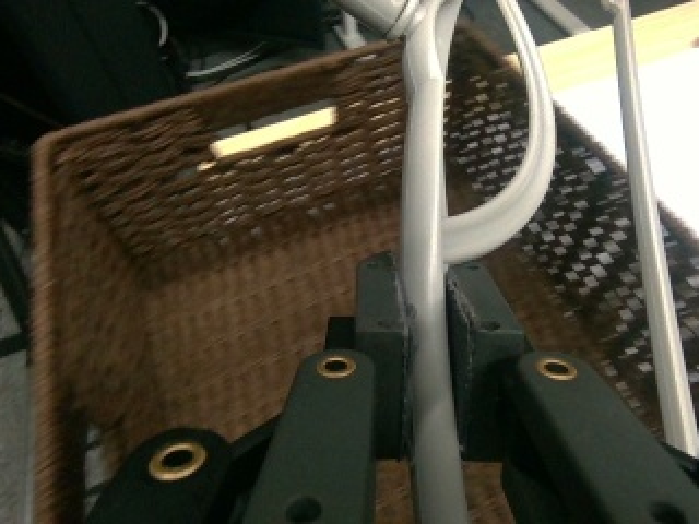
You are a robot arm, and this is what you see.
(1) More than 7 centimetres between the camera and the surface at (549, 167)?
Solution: yes
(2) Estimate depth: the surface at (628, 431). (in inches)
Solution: about 2.2 inches
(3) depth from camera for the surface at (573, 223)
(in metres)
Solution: about 0.264 metres
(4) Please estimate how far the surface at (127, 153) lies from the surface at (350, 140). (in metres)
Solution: about 0.144 metres
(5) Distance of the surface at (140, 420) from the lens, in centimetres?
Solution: about 25.2 centimetres
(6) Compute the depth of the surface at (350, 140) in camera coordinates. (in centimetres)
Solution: about 33.8 centimetres
